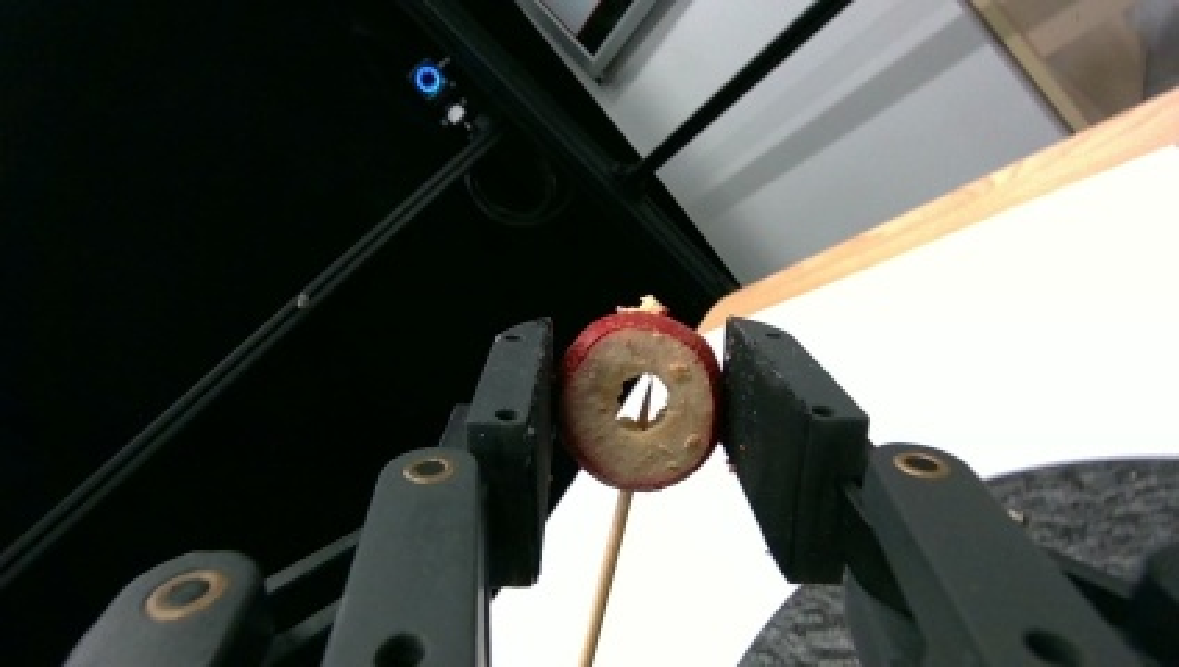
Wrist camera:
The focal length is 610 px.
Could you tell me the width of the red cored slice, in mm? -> 25 mm
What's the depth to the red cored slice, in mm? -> 98 mm
